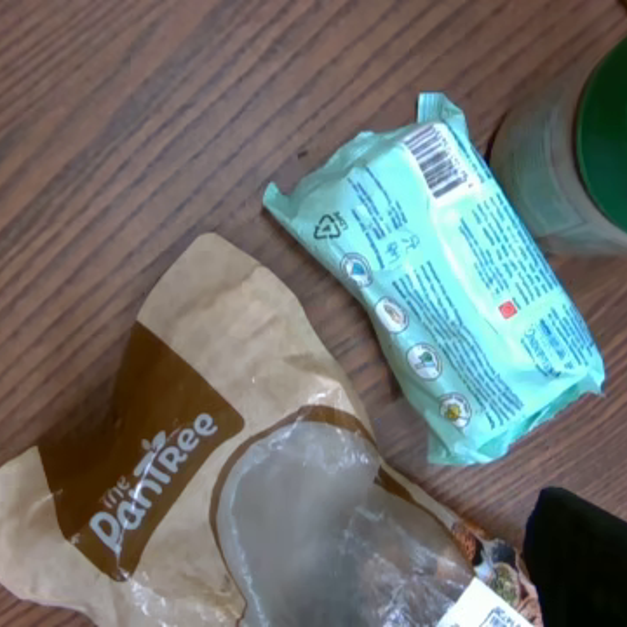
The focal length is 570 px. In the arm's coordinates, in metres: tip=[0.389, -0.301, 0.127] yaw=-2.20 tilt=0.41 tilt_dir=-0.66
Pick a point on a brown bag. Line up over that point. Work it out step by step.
Brown bag: at (173, 434)
Where the gripper would land: (236, 400)
Gap right in the picture ≈ -0.021 m
Gap up in the picture ≈ -0.010 m
Picture right, in the arm's axes = (cos(yaw), sin(yaw)) = (cos(-2.20), sin(-2.20)) = (-0.589, -0.808)
Picture up, in the arm's axes = (-sin(yaw), cos(yaw)) = (0.808, -0.589)
Move = gap right × picture right + gap up × picture up = -0.021 × (-0.589, -0.808) + (-0.010) × (0.808, -0.589) = (0.004, 0.023) m
Goal = tip + move = (0.389, -0.301) + (0.004, 0.023) = (0.393, -0.278) m
Distance to move = √(0.004² + 0.023²) = 0.023 m
Already lined up (within 0.02 m)? 0.023 ≥ 0.02, so no
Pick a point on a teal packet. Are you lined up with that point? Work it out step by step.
Teal packet: at (443, 277)
Where the gripper would land: (236, 400)
Gap right in the picture ≈ 0.073 m
Gap up in the picture ≈ 0.044 m
Picture right, in the arm's axes = (cos(yaw), sin(yaw)) = (cos(-2.20), sin(-2.20)) = (-0.589, -0.808)
Picture up, in the arm's axes = (-sin(yaw), cos(yaw)) = (0.808, -0.589)
Move = gap right × picture right + gap up × picture up = 0.073 × (-0.589, -0.808) + 0.044 × (0.808, -0.589) = (-0.007, -0.085) m
Goal = tip + move = (0.389, -0.301) + (-0.007, -0.085) = (0.382, -0.386) m
Distance to move = √((-0.007)² + (-0.085)²) = 0.085 m
Lined up (within 0.02 m)? 0.085 ≥ 0.02, so no
